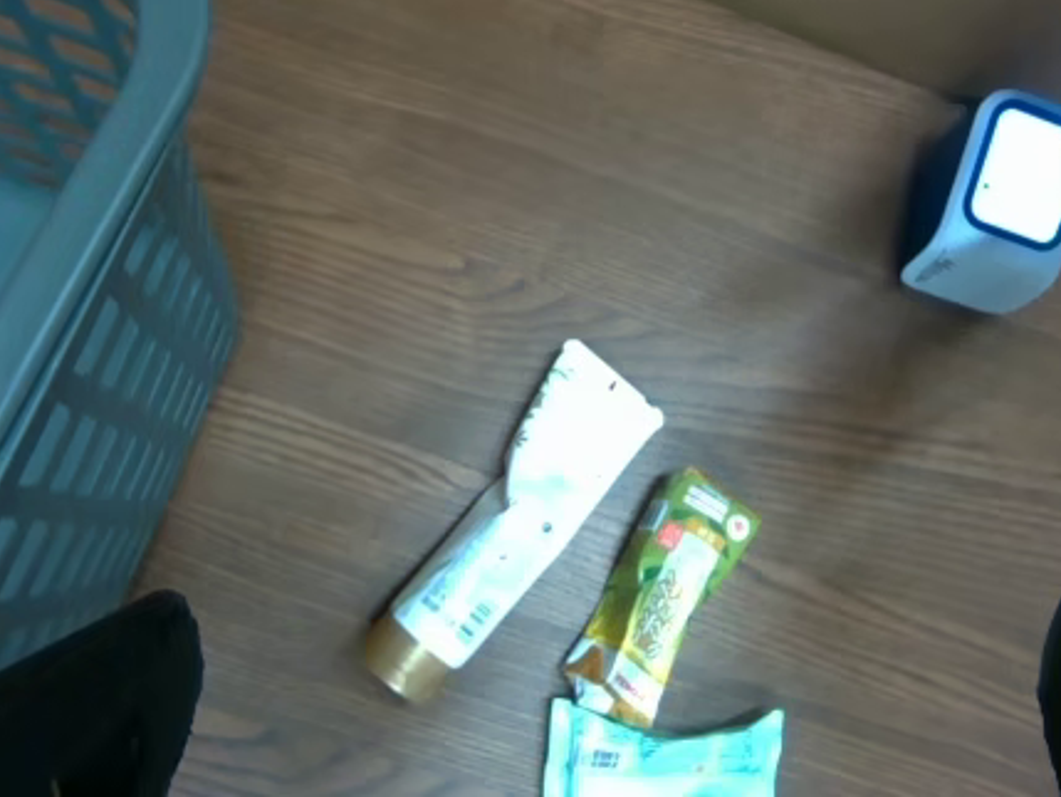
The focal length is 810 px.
At full length, the packet seen at (693, 533) measures close to 5.4 in.
